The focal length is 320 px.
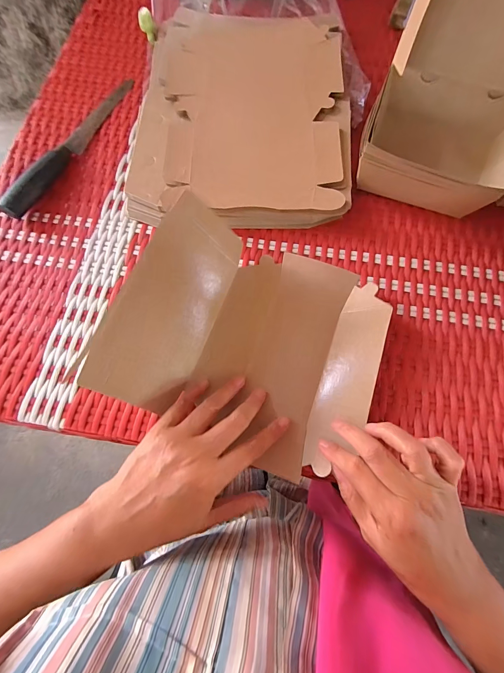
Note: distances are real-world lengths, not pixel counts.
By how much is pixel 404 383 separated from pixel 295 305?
13.1 cm

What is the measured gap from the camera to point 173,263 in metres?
0.291

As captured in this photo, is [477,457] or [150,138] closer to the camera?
[477,457]

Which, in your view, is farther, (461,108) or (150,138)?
(150,138)

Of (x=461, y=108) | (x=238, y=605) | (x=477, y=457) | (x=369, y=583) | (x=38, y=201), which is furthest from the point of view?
(x=38, y=201)

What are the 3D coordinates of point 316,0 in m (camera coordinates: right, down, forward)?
(0.093, -0.483, 0.449)

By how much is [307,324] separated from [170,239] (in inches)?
6.19

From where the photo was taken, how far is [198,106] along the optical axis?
386 millimetres

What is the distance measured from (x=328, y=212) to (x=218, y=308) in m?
0.160

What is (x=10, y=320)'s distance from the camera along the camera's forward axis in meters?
0.336

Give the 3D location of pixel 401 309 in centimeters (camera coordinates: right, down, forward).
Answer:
(15.6, -2.8, 33.0)

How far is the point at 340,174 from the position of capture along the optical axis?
0.349m

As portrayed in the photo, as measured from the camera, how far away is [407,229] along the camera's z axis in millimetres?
358

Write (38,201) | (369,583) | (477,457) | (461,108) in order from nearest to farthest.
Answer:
(369,583), (477,457), (461,108), (38,201)

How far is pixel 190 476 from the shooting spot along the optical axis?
0.791ft

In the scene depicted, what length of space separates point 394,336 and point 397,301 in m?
0.040

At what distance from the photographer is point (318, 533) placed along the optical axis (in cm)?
28.6

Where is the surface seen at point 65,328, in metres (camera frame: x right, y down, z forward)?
(-0.193, -0.009, 0.329)

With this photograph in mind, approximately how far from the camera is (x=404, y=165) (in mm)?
312

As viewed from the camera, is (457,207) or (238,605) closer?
(238,605)

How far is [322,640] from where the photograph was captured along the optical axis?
0.624 ft

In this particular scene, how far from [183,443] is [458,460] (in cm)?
20.8

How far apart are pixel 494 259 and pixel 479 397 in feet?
0.511
